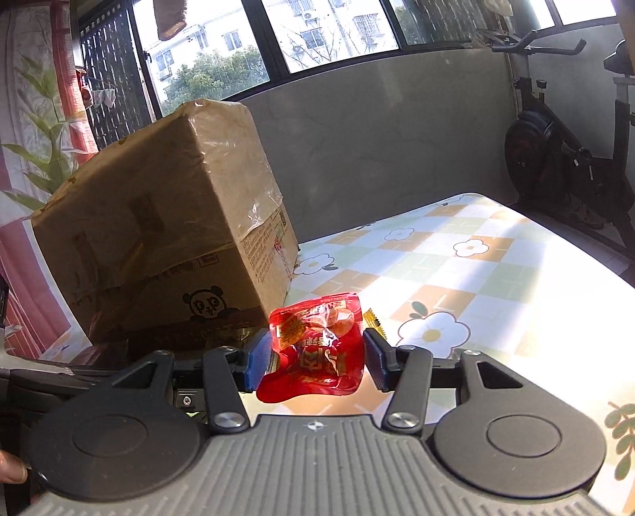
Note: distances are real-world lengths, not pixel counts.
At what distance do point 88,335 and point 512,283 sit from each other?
1.657 feet

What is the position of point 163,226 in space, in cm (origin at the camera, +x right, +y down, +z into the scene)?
(-13.1, -3.1, 23.1)

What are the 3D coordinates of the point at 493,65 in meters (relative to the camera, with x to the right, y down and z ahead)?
(1.036, -1.143, 1.205)

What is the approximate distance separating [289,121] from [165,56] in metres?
0.924

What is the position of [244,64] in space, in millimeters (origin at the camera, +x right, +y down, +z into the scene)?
(-391, -1103, 1355)

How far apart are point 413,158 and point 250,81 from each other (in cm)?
98.5

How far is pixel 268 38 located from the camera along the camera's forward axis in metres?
1.294

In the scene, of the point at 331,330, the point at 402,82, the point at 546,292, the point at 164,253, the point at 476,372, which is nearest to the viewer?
the point at 476,372

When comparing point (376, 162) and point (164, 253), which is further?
point (376, 162)

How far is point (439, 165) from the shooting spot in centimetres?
145.3

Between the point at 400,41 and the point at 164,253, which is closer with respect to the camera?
the point at 164,253

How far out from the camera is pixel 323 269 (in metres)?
0.373

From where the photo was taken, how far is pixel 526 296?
0.194m

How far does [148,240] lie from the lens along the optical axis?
0.778ft

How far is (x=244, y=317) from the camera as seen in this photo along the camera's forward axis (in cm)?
26.5

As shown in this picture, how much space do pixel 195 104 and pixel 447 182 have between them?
1.567 m

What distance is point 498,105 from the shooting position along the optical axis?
1297 mm

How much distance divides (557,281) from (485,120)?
1.604 meters

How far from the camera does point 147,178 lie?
8.40 inches

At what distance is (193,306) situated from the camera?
0.266 metres

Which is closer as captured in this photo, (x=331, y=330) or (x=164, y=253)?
(x=331, y=330)

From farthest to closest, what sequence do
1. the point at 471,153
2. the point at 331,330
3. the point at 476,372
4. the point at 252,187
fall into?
1. the point at 471,153
2. the point at 252,187
3. the point at 331,330
4. the point at 476,372

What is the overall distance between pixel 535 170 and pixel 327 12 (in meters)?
1.408
